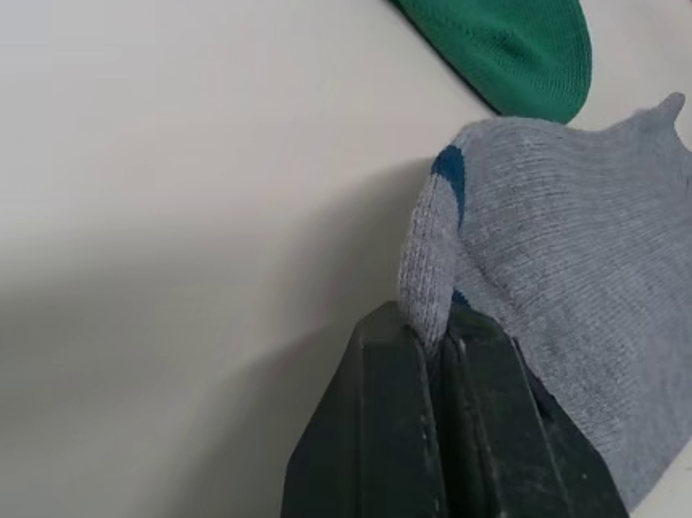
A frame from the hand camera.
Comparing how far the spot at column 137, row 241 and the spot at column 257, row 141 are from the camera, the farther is the spot at column 257, row 141.
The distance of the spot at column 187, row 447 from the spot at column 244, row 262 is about 1.3 in.
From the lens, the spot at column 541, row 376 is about 4.2 in away.
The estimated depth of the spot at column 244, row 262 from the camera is 4.2 in.
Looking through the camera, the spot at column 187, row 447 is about 3.5 in away.
